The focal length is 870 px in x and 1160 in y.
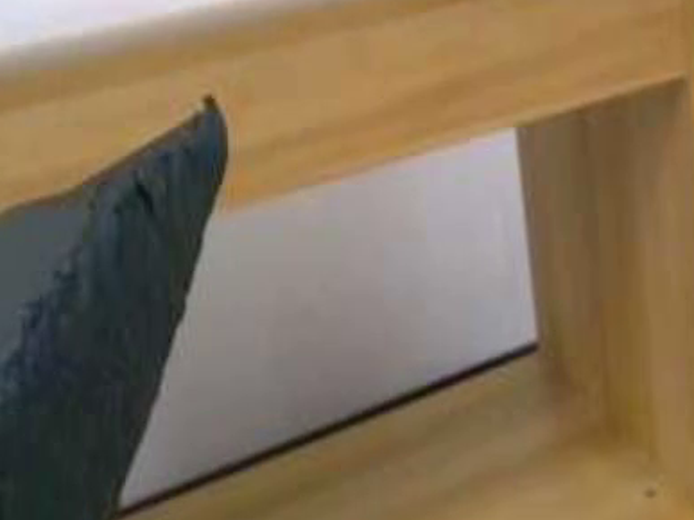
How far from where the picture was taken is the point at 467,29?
61.9 centimetres

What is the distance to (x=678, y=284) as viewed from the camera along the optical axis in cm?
74.7

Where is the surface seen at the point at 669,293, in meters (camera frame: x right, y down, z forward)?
(0.292, 0.024, 0.763)

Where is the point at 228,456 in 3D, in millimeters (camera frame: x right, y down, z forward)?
(-144, 185, 1198)

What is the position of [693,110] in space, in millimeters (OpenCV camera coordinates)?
(281, -90, 672)

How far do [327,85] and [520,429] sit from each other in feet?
1.62

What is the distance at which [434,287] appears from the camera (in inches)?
47.87

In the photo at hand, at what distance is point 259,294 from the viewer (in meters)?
1.17

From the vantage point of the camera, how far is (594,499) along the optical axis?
2.793ft

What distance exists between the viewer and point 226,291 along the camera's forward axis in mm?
1157

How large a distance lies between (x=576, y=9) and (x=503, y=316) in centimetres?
64.6

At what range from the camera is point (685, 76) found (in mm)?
662

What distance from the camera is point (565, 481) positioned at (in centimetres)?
89.2

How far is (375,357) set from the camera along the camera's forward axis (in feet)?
3.99
